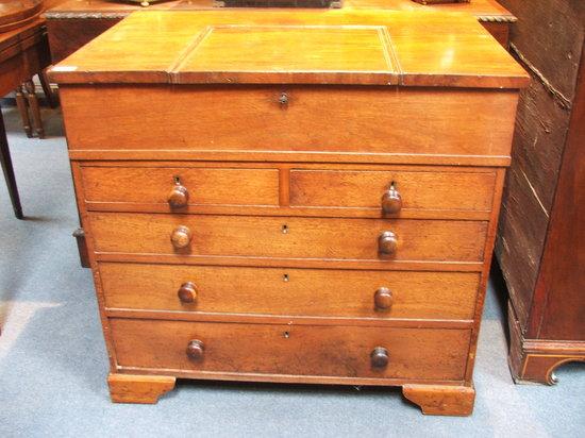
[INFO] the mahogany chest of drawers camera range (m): 2.05
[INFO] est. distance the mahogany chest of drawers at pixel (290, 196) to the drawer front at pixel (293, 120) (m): 0.17
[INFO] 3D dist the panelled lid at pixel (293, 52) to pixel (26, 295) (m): 1.18
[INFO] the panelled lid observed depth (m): 2.04
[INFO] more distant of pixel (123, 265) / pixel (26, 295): pixel (26, 295)
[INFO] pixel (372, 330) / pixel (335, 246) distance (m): 0.23
